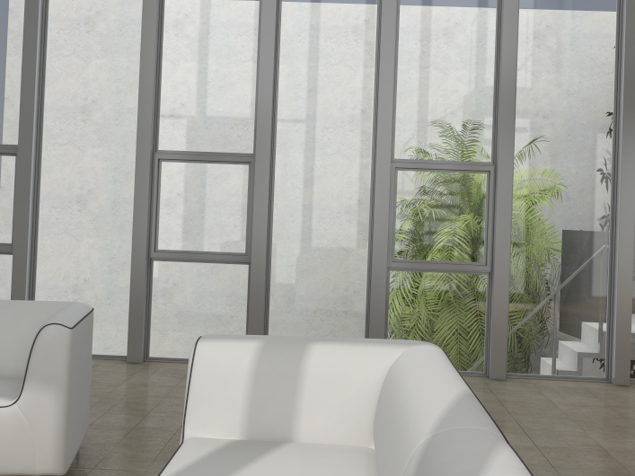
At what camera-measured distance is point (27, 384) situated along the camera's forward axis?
324 centimetres

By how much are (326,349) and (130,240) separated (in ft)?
11.8

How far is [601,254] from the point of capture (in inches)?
238

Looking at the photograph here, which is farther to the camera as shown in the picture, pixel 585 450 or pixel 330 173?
pixel 330 173

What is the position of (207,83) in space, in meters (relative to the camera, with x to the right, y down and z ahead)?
(-0.86, -1.20, 6.13)

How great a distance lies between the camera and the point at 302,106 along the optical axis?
20.0 ft

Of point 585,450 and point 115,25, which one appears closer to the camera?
point 585,450

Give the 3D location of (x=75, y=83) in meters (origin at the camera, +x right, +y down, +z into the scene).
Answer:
(-1.88, -1.20, 6.17)

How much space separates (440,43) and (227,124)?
1754 mm

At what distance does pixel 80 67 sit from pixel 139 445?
3.34m

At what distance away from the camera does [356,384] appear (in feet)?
9.48

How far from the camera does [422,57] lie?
606 cm

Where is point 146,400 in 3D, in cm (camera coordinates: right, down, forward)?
(-105, 99, 495)

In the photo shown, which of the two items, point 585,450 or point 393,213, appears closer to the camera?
point 585,450

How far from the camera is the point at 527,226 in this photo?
6068 mm

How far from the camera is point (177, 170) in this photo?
616cm

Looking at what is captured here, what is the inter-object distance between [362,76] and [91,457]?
3518 mm

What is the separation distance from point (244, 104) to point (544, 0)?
8.00 ft

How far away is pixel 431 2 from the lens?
19.8 ft

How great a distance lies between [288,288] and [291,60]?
176 centimetres

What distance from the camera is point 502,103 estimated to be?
594 cm
